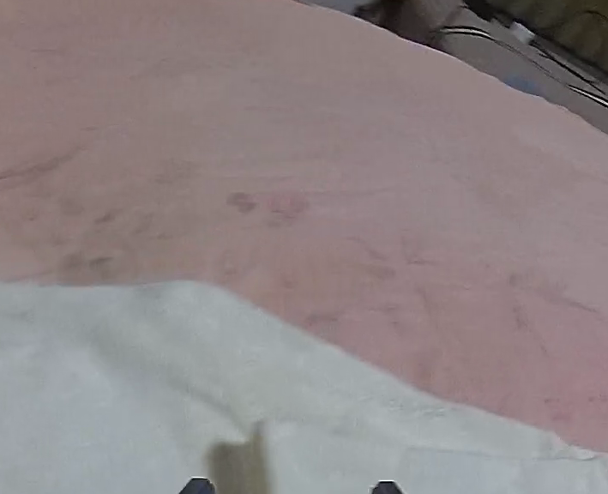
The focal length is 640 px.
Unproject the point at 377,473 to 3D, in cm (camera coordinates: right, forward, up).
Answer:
(2.5, 20.6, -7.6)

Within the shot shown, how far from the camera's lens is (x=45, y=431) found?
0.551ft

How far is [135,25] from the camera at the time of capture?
1.484 ft

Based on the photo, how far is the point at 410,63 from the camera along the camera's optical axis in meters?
0.650

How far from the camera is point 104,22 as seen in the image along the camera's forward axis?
436mm

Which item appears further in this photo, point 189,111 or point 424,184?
point 424,184

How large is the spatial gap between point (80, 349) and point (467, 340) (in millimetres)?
213

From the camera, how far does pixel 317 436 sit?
0.680 feet

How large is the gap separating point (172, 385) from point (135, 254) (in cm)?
9.4

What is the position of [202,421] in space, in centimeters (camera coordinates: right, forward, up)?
(-3.1, 19.1, -5.3)

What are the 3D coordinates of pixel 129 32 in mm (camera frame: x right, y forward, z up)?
(-125, 440, 160)

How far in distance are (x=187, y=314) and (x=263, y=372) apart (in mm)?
35

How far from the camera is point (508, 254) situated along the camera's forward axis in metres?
0.427

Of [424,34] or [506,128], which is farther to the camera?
[424,34]

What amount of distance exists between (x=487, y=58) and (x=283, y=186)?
2.682 feet

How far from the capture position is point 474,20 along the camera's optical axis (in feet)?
3.830

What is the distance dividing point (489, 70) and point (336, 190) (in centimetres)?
73.8

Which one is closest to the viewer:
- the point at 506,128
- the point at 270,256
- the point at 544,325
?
the point at 270,256

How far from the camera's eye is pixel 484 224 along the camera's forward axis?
1.454 feet

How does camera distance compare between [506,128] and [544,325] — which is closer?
[544,325]

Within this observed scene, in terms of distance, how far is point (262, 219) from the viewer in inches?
13.28

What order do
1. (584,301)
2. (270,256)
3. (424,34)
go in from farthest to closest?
(424,34)
(584,301)
(270,256)

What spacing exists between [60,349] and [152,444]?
46mm
